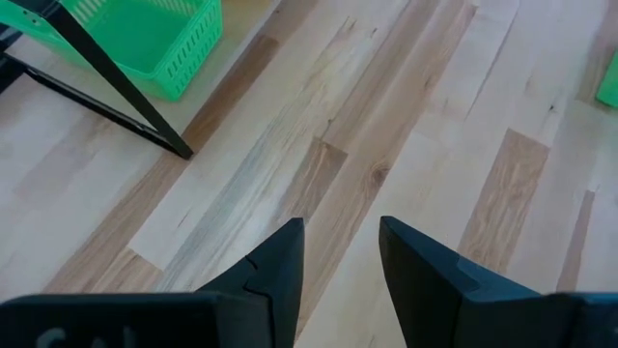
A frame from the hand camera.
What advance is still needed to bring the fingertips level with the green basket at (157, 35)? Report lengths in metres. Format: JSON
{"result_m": 0.263}
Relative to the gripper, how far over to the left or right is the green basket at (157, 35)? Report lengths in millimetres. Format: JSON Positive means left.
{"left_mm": 175}
